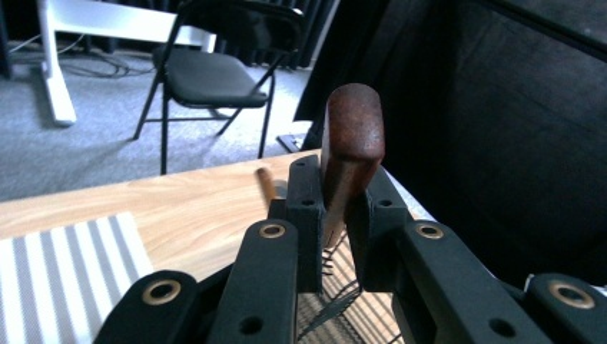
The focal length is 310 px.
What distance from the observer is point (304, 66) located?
2744 mm

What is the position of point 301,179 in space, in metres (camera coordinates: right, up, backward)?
(-0.001, -0.002, -0.093)

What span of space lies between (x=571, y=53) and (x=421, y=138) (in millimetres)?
603

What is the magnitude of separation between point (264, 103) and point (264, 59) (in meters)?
1.395

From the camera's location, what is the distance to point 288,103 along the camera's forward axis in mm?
2224

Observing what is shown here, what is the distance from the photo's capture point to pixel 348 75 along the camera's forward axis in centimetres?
155.3

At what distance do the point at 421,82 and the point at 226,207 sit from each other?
4.143 ft

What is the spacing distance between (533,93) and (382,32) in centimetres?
70.7

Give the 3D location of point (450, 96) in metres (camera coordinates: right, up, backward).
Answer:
(0.637, 0.329, -1.345)

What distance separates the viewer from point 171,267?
37.8 cm

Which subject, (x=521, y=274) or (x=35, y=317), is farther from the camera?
(x=521, y=274)

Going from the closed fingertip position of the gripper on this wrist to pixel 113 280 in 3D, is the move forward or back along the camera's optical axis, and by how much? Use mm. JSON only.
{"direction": "forward", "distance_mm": 229}

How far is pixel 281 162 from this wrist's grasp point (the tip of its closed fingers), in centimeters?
51.0

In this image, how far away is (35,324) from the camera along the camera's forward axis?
0.949ft

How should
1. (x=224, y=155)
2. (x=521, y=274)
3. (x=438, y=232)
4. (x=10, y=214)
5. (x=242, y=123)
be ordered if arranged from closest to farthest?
(x=438, y=232) < (x=10, y=214) < (x=521, y=274) < (x=224, y=155) < (x=242, y=123)

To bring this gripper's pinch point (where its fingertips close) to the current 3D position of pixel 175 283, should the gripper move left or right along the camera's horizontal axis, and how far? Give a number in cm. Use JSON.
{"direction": "left", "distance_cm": 3.4}

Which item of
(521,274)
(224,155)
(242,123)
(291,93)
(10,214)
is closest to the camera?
(10,214)

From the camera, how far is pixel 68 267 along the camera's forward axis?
0.336m

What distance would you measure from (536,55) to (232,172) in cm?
117.6

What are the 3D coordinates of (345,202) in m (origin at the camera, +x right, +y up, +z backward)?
(0.012, -0.009, -0.088)

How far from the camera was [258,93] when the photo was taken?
1207 millimetres

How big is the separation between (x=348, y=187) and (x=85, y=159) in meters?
1.433

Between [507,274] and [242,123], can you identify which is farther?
[242,123]

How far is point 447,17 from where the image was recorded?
1.325 meters

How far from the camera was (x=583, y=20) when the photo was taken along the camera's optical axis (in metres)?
0.996

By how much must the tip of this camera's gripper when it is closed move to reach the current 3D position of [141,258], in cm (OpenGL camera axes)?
(-20.5, -9.6, -25.9)

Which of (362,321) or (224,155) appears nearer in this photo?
(362,321)
